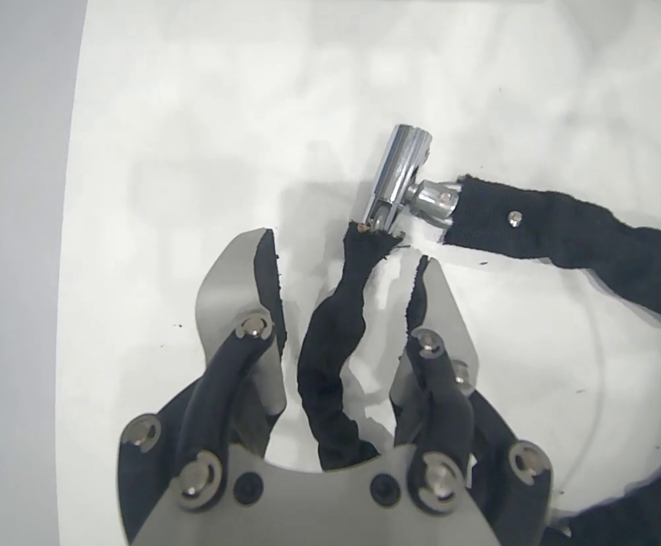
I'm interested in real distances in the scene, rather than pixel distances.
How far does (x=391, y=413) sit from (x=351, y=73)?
0.180 metres

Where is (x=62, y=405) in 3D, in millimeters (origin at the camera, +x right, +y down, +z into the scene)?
(-204, 101, 227)

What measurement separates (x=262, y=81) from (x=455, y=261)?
14.0 cm

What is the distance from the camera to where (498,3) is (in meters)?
0.140

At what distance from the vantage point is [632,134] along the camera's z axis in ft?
0.445

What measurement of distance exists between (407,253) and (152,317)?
0.164 m

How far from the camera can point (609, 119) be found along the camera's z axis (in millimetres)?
137

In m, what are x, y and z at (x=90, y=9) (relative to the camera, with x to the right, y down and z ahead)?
(-0.155, -0.171, 0.183)

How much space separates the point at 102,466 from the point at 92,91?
26.6 cm

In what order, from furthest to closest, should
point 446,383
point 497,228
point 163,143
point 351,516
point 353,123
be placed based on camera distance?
1. point 163,143
2. point 353,123
3. point 497,228
4. point 446,383
5. point 351,516

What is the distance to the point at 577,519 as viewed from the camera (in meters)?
0.156

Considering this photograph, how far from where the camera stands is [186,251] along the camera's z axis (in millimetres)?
190

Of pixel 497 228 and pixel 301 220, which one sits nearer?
pixel 497 228

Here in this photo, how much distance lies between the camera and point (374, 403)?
6.92 inches

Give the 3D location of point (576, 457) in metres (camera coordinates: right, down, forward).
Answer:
(0.123, 0.092, 0.156)

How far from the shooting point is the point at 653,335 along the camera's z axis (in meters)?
0.143

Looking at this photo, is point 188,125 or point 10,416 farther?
point 10,416

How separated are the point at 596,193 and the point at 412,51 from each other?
109 millimetres

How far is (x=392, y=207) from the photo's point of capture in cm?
14.6

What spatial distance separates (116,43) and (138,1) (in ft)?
0.094

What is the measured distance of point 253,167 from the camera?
0.573 ft

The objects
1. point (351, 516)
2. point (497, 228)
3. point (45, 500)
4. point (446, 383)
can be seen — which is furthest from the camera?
point (45, 500)

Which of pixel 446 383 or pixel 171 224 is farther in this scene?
pixel 171 224
